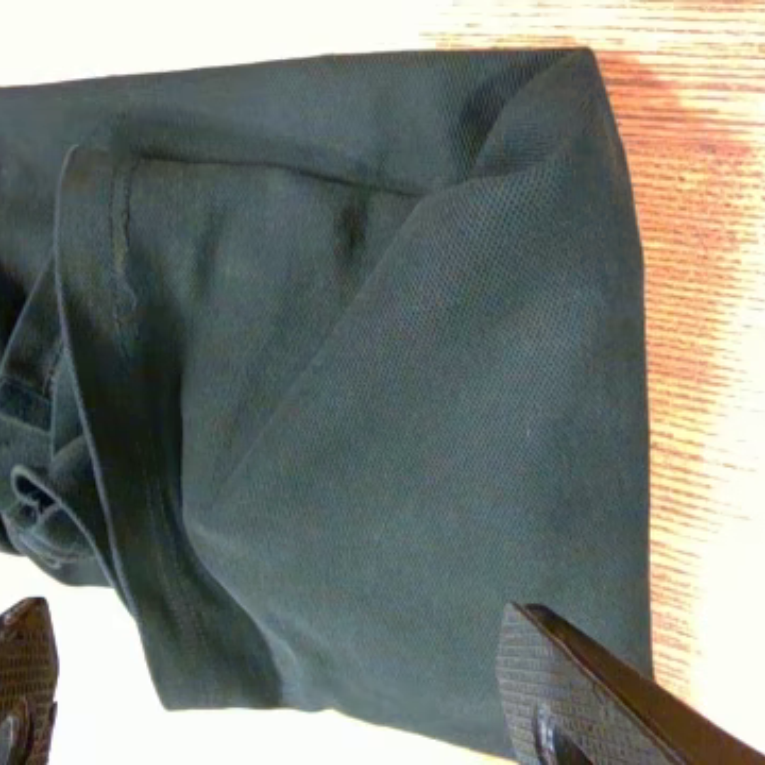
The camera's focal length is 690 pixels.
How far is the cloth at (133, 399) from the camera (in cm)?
19.7
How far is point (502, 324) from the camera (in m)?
0.144
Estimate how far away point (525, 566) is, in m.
0.155
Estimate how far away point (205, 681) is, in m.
0.199
